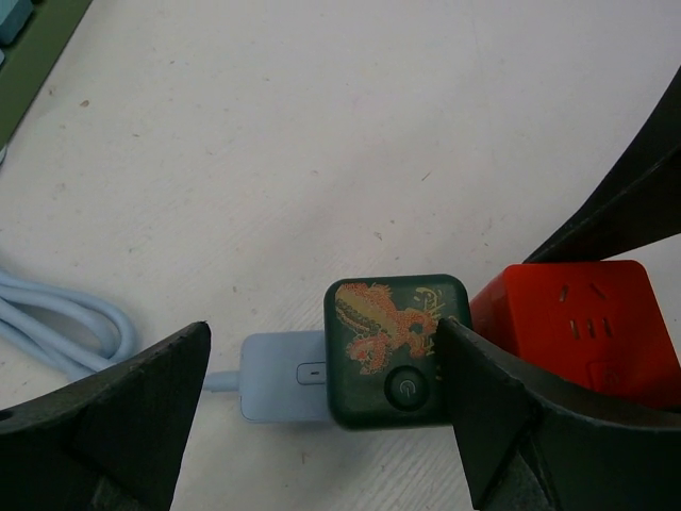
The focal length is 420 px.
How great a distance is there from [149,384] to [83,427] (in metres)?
0.025

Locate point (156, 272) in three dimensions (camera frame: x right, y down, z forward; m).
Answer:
(-0.119, 0.008, 0.258)

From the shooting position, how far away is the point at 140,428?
0.096 meters

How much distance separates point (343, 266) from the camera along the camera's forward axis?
27.4cm

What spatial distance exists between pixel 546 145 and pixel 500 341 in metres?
0.235

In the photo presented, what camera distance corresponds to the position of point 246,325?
25.2cm

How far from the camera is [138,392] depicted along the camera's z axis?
3.77 inches

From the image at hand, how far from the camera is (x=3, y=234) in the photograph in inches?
10.08

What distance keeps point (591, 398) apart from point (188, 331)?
4.35 inches

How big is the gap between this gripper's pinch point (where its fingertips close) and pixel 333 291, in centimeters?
2.0

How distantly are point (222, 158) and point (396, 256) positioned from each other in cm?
14.2

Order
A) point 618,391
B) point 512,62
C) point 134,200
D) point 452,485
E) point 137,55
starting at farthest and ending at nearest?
point 512,62
point 137,55
point 134,200
point 452,485
point 618,391

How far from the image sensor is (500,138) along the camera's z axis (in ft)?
1.091

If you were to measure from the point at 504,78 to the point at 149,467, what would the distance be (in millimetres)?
382

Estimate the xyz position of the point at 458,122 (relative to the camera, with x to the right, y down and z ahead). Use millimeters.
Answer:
(89, -110, 334)

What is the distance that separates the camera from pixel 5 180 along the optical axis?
0.270 meters

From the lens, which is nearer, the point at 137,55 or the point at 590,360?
the point at 590,360

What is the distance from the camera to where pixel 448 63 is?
0.359m

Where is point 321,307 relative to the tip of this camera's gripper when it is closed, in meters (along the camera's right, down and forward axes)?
(-0.008, 0.006, 0.114)

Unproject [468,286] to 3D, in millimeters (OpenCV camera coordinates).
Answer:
(82, 19, 279)

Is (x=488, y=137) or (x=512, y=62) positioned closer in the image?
(x=488, y=137)

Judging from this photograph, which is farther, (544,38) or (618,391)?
(544,38)

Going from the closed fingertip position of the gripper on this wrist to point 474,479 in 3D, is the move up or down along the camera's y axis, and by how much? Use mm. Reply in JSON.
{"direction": "down", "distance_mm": 36}

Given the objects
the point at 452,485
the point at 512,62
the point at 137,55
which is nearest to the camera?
the point at 452,485

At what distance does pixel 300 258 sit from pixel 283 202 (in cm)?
4.3

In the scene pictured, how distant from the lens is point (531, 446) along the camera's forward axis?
0.258 ft

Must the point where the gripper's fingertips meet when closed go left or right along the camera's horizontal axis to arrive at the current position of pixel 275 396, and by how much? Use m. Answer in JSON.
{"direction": "left", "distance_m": 0.025}
